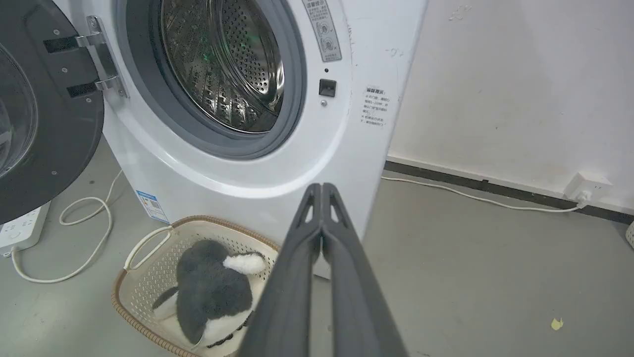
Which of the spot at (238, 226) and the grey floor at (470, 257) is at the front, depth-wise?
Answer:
spot at (238, 226)
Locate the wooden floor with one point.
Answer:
No wooden floor in view.
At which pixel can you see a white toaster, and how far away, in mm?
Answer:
Not visible.
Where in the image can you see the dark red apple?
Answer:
Not in this picture.
